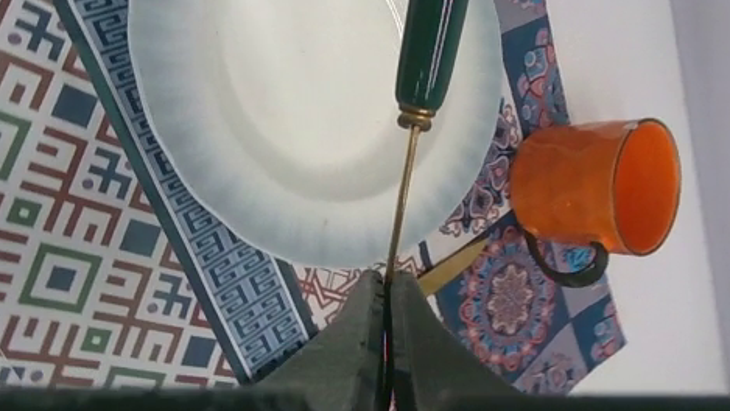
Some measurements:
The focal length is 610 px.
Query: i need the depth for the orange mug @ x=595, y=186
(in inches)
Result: about 14.5 in
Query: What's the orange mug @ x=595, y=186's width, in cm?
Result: about 11.2 cm
